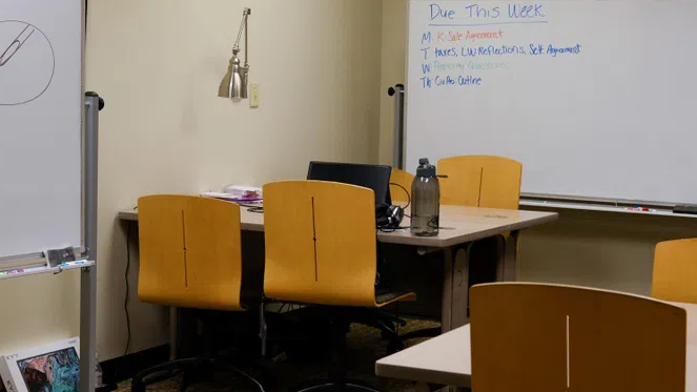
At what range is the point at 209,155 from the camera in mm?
5045

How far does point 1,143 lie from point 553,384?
190 cm

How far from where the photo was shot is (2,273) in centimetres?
308

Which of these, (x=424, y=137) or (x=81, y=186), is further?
(x=424, y=137)

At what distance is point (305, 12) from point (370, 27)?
776 mm

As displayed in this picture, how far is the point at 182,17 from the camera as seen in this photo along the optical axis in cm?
483

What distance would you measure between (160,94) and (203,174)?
1.61ft

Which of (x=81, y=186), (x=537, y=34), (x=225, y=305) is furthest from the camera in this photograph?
(x=537, y=34)

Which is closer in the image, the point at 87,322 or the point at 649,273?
the point at 87,322

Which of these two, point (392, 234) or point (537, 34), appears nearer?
point (392, 234)

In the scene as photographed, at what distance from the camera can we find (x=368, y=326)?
560 cm

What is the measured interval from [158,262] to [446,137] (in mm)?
2207

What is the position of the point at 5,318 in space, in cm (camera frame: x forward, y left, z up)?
(399, 130, -47)

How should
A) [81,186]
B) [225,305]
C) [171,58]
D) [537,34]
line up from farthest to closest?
1. [537,34]
2. [171,58]
3. [225,305]
4. [81,186]

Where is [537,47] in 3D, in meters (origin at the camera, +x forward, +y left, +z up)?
(5.65, -1.00, 0.78)

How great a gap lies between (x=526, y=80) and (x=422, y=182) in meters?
1.85

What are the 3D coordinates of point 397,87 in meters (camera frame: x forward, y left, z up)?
(5.98, -0.28, 0.61)

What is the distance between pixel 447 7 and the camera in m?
5.74

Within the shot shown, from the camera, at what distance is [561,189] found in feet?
18.5

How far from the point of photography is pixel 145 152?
15.2 ft

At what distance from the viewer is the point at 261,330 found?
4.82 meters

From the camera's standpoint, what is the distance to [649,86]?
544cm

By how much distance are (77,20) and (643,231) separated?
3563 mm
